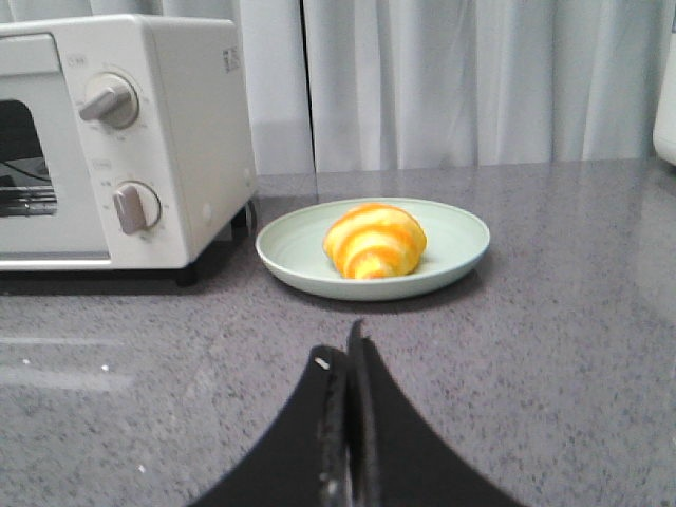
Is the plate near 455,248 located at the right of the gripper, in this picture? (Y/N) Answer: Y
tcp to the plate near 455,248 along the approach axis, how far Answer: around 32.1 centimetres
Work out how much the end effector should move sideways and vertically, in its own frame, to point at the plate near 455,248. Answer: 9.9 centimetres right, 9.3 centimetres down
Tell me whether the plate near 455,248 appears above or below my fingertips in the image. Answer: above
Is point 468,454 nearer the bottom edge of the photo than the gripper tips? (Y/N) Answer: Y
